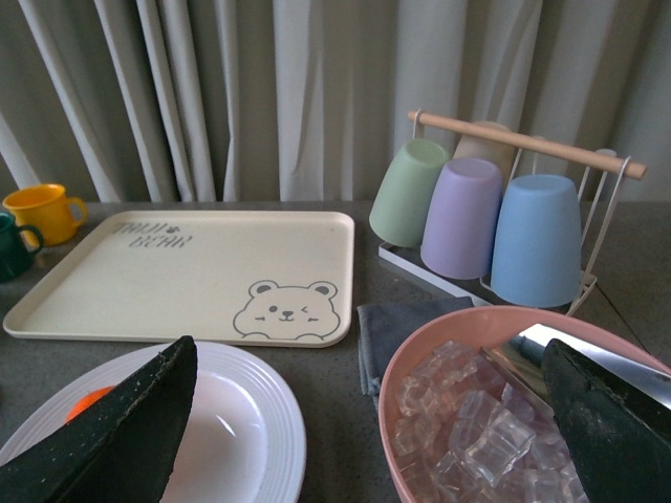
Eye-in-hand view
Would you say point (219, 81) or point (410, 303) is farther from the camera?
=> point (219, 81)
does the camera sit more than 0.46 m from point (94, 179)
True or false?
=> true
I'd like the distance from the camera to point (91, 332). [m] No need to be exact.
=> 0.45 m
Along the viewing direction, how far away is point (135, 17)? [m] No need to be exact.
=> 0.56 m
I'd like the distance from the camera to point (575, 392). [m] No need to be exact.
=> 0.09 m
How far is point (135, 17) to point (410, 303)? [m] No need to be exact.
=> 0.52 m
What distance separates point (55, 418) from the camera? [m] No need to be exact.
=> 0.32 m
